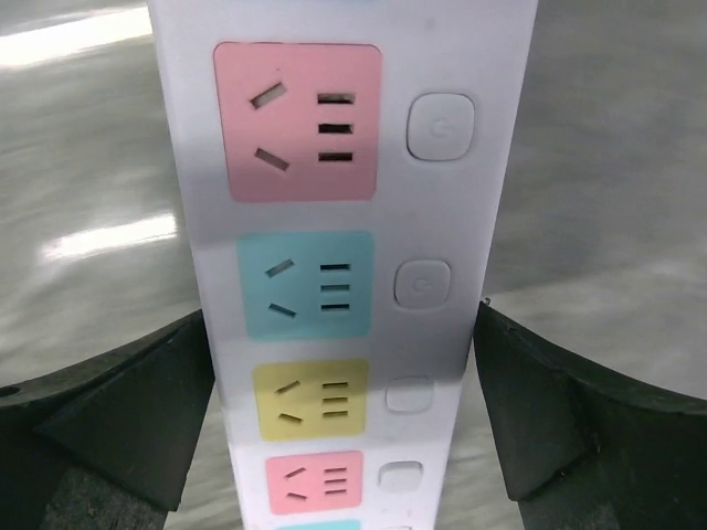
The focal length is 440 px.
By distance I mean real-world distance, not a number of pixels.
dist pixel <533, 315> to pixel <518, 152> - 3 inches
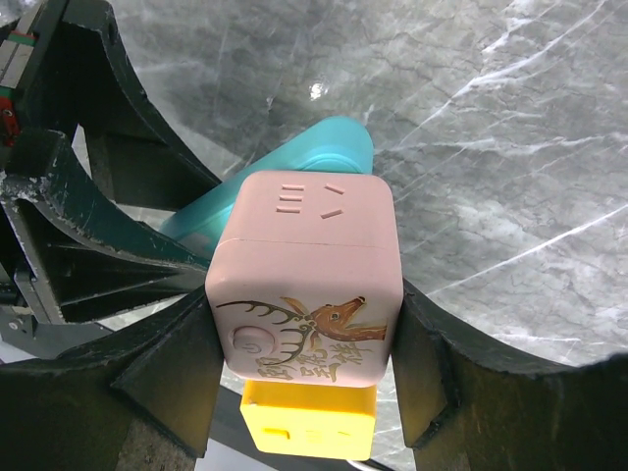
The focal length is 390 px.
dist pixel <408, 83> to pixel <203, 234> - 5 inches
